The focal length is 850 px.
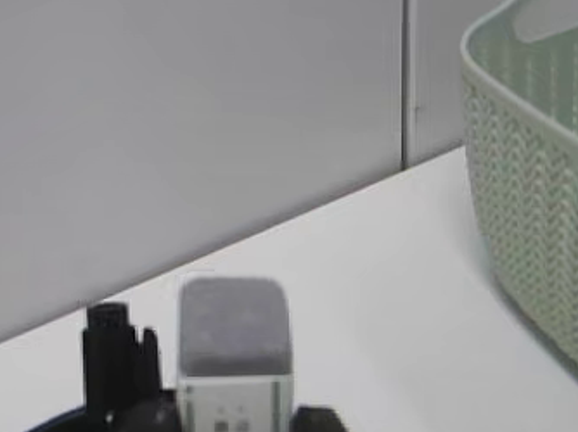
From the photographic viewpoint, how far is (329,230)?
1.148 ft

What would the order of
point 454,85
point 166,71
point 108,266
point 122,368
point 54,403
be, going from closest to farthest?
1. point 122,368
2. point 54,403
3. point 166,71
4. point 108,266
5. point 454,85

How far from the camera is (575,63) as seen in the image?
32.4 centimetres

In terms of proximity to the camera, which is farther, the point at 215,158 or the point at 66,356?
the point at 215,158

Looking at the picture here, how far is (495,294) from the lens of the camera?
31.2 cm

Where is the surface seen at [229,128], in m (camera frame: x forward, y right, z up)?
(0.330, -0.023, 0.034)

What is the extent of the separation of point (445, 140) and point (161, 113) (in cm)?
14.6

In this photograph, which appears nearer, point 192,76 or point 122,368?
point 122,368

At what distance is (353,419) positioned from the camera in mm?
271

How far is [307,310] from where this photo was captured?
312 mm

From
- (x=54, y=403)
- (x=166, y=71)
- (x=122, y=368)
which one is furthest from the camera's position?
(x=166, y=71)

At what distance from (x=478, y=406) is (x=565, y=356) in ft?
0.122

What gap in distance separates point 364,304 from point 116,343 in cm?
18.3

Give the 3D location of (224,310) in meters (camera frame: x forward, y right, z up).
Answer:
(0.108, -0.008, -0.012)

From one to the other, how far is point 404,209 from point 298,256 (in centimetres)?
5.1

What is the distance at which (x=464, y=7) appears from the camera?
0.368 metres

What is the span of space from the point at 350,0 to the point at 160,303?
137 millimetres

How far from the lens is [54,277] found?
0.315 m

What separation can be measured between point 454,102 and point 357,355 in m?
0.148

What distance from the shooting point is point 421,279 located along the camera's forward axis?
0.322 metres

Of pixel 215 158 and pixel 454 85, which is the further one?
pixel 454 85

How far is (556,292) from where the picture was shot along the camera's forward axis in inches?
10.62

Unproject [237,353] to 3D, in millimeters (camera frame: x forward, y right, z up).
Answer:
(104, -6, -17)
